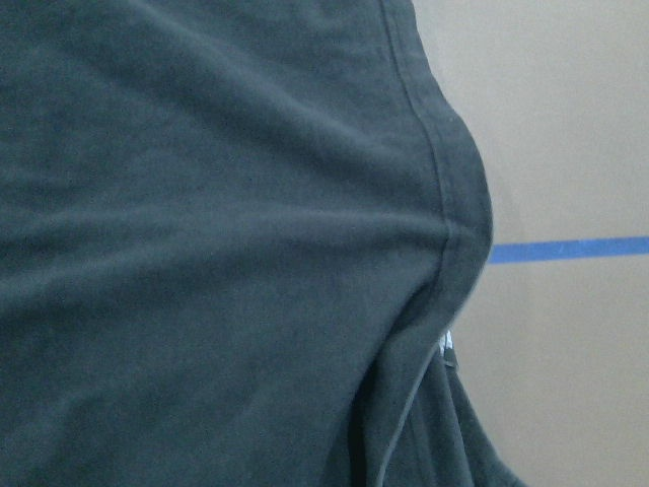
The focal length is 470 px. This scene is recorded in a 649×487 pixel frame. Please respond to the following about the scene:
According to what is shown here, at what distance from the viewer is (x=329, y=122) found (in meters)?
0.221

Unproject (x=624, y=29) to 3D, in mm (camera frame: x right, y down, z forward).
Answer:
(192, -137, 301)

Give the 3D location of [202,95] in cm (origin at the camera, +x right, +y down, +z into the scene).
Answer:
(-5.7, -6.7, 21.6)

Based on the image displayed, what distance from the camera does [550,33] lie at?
287mm

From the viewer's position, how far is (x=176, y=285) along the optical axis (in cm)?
18.7

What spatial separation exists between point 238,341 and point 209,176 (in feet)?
0.242

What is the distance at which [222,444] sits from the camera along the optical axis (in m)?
0.171

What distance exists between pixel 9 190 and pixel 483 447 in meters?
0.224

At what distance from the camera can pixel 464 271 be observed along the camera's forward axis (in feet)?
0.673

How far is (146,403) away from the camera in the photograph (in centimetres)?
17.1

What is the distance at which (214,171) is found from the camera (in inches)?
8.19

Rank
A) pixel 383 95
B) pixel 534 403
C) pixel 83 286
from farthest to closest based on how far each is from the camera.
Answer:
pixel 383 95
pixel 534 403
pixel 83 286

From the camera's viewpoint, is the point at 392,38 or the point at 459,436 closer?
the point at 459,436

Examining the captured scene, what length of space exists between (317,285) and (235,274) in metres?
0.034

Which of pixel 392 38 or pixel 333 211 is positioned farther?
pixel 392 38

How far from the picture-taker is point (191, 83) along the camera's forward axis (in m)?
0.216

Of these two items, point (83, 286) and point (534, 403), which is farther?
point (534, 403)

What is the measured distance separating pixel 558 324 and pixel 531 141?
100mm

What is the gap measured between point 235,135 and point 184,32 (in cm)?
5.6

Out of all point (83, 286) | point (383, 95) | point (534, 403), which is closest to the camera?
point (83, 286)

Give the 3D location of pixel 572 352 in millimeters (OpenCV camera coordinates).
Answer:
(116, 52, 220)

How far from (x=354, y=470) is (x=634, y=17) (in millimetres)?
329

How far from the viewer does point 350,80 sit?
0.233m
